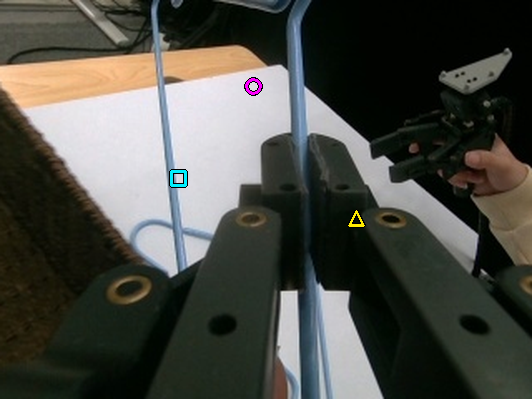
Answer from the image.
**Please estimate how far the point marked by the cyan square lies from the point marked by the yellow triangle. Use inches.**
Around 13.8in.

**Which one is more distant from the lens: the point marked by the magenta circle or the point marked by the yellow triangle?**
The point marked by the magenta circle is the farther one.

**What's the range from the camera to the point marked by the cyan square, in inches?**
The point marked by the cyan square sits about 16.3in away.

